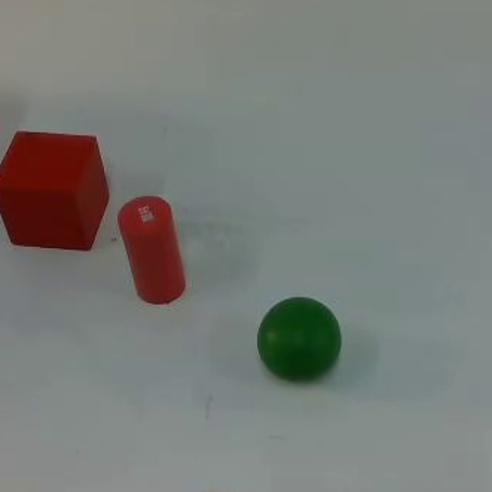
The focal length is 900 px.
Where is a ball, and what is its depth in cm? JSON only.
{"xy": [299, 332], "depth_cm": 44.5}
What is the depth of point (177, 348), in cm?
48.3
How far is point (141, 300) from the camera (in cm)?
50.6
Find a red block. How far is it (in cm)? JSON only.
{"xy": [51, 193], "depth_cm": 50.1}
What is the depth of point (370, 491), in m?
0.421
